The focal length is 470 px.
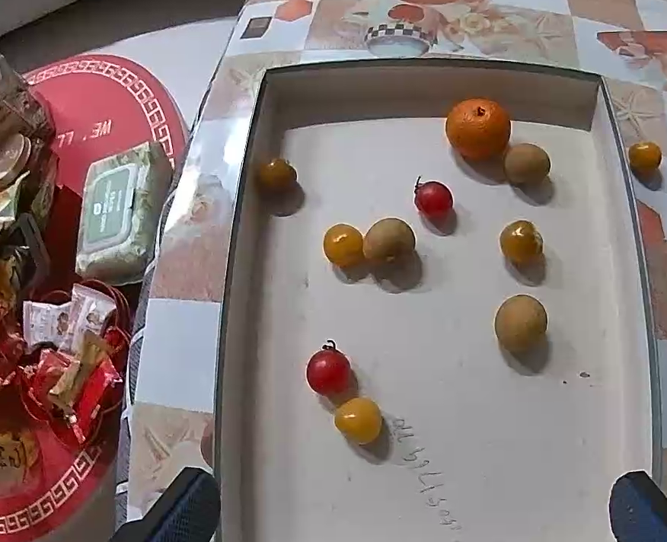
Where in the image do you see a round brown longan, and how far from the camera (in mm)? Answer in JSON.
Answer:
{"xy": [528, 164], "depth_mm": 237}

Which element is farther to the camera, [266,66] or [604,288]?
[266,66]

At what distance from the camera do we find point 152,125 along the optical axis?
1.882 feet

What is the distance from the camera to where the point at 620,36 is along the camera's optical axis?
0.934 ft

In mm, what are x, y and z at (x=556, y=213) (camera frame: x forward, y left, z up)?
(243, -124, 36)

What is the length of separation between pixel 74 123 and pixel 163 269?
0.500 meters

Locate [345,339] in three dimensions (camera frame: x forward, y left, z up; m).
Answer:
(0.239, -0.006, -0.035)

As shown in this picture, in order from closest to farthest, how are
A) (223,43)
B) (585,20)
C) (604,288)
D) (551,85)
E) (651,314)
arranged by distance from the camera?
(651,314) → (604,288) → (551,85) → (585,20) → (223,43)

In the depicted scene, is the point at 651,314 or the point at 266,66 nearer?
the point at 651,314

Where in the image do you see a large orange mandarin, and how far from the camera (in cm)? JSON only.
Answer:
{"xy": [478, 128], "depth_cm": 23.8}

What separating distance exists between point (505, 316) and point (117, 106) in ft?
2.032

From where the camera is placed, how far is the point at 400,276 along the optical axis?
24.5 centimetres

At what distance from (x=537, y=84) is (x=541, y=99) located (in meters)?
0.013

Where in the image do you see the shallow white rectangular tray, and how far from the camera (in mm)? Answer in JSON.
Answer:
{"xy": [248, 351], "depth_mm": 245}

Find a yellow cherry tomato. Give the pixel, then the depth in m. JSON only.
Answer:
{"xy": [343, 244], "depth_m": 0.239}

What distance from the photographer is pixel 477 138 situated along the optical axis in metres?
0.240

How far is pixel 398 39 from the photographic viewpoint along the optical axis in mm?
308

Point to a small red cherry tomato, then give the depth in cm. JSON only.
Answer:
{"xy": [432, 196], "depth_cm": 24.0}

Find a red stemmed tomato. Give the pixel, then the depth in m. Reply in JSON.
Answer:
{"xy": [328, 371], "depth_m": 0.216}

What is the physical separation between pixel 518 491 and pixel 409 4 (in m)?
0.339

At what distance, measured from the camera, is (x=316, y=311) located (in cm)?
24.7

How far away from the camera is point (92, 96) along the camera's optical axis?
625 millimetres

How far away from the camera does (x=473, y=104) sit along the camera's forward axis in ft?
0.795
